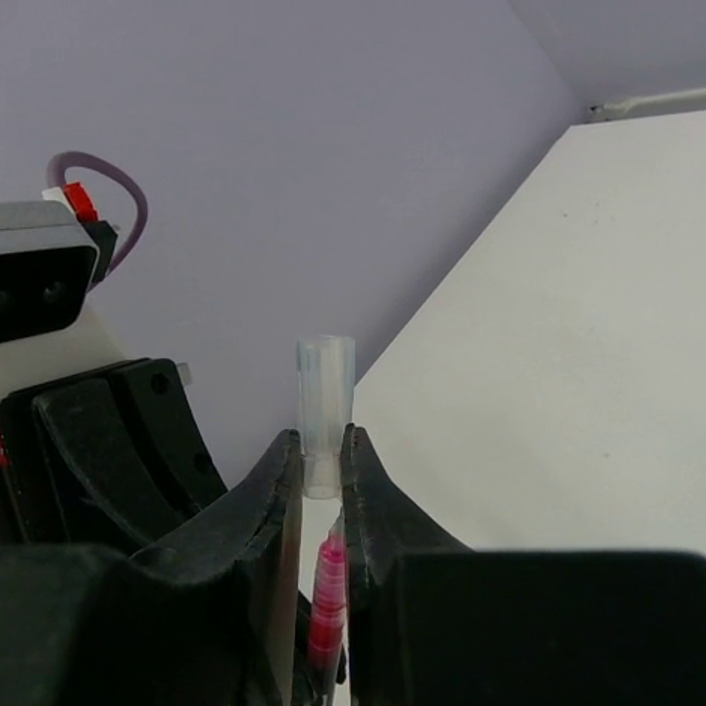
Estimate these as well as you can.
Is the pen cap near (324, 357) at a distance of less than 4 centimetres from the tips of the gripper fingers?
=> yes
